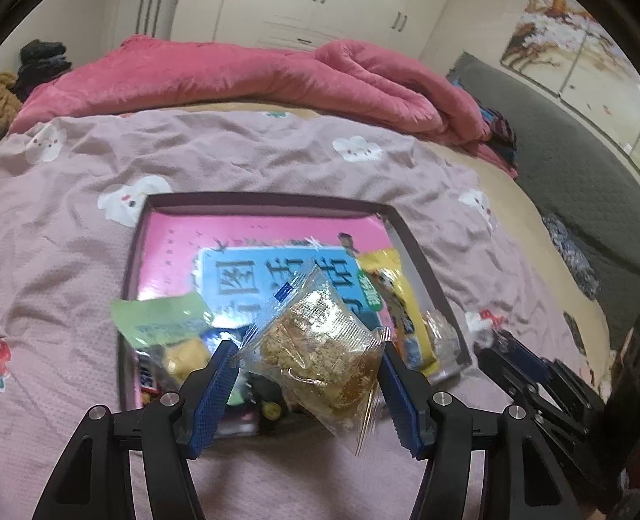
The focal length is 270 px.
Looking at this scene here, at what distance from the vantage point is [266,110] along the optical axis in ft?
1.770

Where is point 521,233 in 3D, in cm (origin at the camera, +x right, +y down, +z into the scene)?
(58.1, -8.5, 60.9)

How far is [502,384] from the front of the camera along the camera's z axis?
0.440 ft

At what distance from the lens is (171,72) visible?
0.425m

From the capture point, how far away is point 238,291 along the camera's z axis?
9.02 inches

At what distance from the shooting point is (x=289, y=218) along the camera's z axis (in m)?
0.308

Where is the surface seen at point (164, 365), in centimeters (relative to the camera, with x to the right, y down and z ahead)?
(-8.7, 5.8, 12.4)

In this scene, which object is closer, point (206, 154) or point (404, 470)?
point (404, 470)

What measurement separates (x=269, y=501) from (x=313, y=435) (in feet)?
0.210

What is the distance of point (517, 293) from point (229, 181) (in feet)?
1.586

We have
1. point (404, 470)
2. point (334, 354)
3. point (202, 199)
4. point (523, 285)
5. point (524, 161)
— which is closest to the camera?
point (334, 354)

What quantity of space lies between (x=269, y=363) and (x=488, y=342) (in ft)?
0.502

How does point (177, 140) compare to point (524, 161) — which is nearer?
point (177, 140)

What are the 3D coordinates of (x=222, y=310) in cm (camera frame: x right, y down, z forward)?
(-8.3, 4.2, 21.2)

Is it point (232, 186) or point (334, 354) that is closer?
point (334, 354)

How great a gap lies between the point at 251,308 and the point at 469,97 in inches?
52.80

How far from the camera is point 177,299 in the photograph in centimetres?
17.5

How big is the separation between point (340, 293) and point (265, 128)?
318 mm

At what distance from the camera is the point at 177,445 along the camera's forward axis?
51 millimetres

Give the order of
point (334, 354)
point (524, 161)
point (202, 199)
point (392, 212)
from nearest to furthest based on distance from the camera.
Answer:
point (334, 354) < point (202, 199) < point (392, 212) < point (524, 161)

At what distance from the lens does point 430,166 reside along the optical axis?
54.3 cm

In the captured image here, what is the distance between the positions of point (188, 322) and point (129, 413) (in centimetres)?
10.9

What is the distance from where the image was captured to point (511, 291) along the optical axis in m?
0.366
